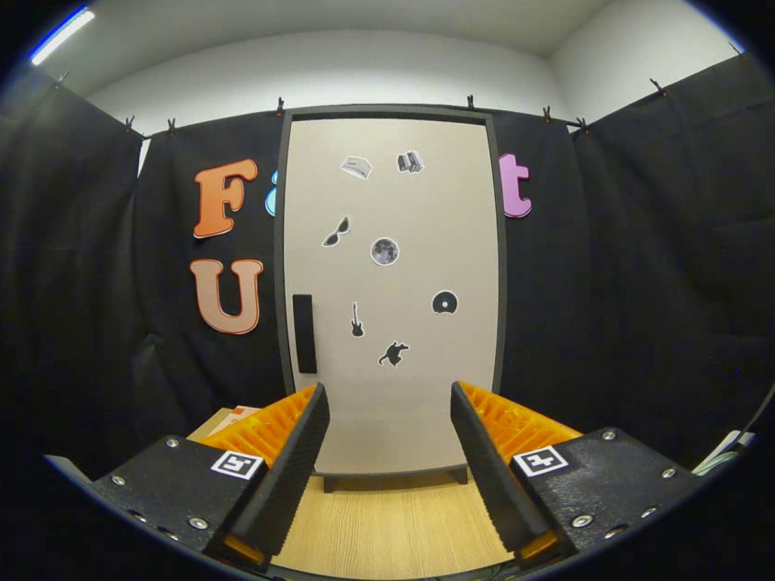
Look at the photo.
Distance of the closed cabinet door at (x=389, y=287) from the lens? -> About 51.1 centimeters.
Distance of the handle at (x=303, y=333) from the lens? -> About 47.0 centimeters.
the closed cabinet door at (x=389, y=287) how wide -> About 40.8 centimeters across.
